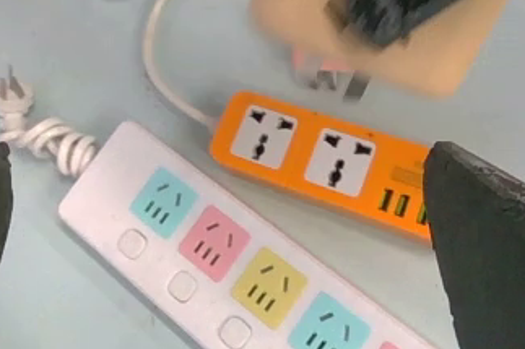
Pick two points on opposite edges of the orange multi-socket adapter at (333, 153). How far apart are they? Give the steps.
Physical size ≈ 5.1 cm
Edges: (316, 202), (345, 122)
Size in the image = sqrt((345 - 316)^2 + (202 - 122)^2) = 85 px
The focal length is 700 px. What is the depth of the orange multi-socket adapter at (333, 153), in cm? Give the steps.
Distance from the camera = focal length * physical size / size in the image = 700 * 5.1 / 85 = 42.0 cm
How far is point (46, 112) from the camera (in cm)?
52.1
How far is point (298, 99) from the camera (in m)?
0.462
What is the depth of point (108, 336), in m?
0.441
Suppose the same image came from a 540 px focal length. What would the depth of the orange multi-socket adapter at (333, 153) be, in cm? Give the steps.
Distance from the camera = focal length * physical size / size in the image = 540 * 5.1 / 85 = 32.4 cm
